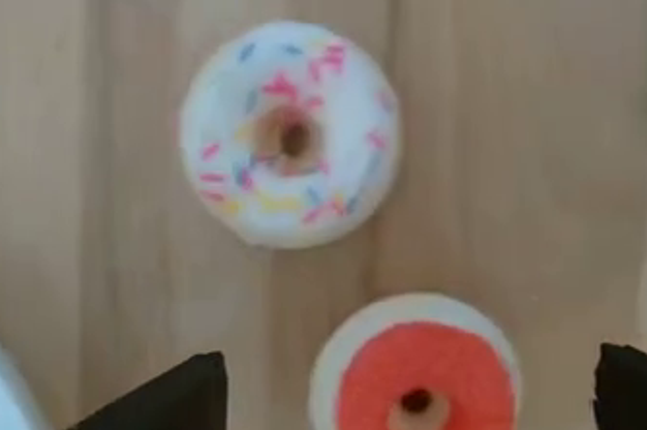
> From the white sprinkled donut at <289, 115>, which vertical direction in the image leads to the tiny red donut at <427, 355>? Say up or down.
down
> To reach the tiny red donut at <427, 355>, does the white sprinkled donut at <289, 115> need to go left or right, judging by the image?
right
